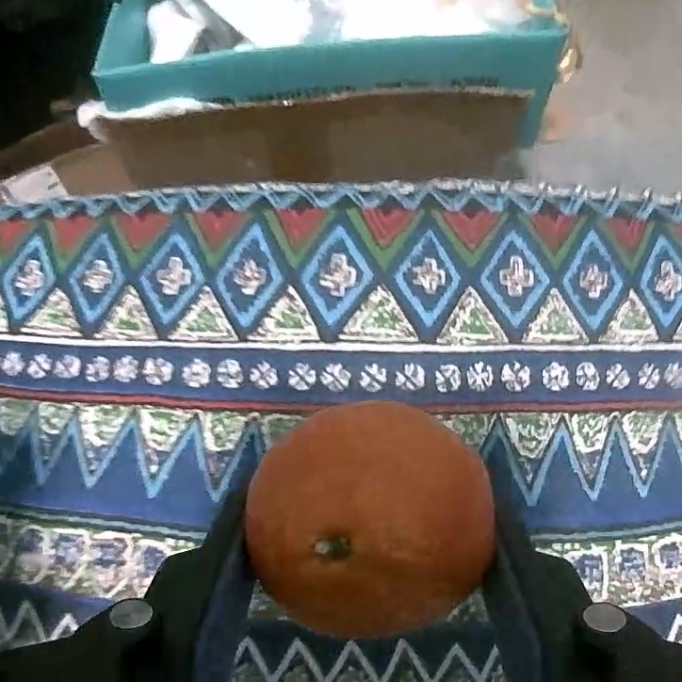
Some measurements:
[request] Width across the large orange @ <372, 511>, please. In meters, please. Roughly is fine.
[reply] 0.04 meters
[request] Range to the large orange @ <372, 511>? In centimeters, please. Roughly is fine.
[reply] 9 centimeters
